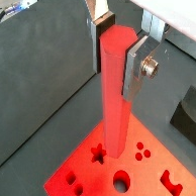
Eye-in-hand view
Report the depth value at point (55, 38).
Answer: 44.3 centimeters or so.
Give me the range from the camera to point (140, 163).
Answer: The depth is 32.8 centimeters.
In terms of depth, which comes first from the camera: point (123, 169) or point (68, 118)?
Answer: Looks like point (123, 169).
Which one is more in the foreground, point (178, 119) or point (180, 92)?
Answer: Point (178, 119) is closest.
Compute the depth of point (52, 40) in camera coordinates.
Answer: Approximately 43.9 centimeters.
